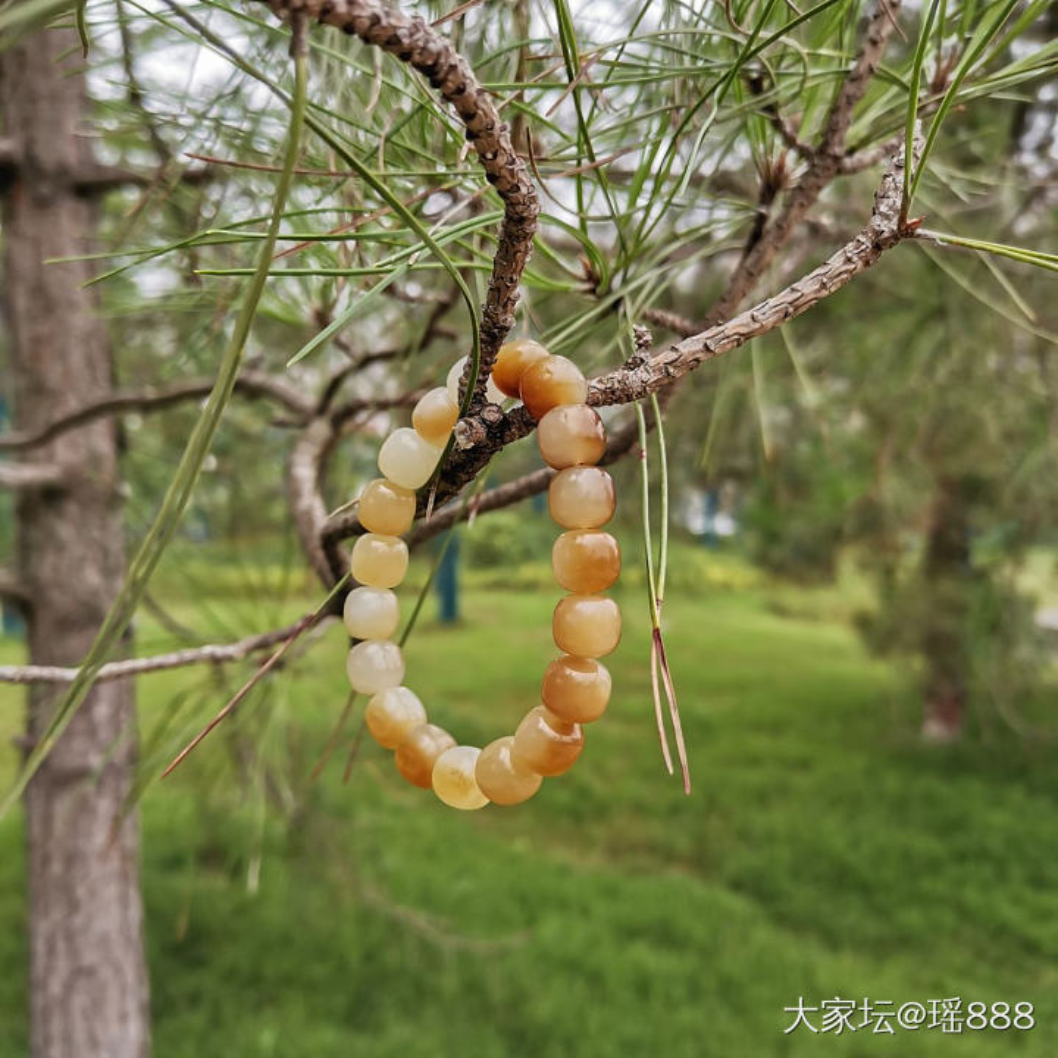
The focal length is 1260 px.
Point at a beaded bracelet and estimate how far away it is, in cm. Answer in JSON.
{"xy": [569, 566], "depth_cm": 22.0}
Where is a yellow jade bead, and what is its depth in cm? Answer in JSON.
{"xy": [576, 688], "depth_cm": 21.8}
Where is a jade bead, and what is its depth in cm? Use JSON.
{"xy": [547, 742], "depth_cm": 22.3}
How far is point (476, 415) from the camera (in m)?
0.22
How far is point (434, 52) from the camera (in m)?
0.17
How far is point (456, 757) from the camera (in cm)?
23.5
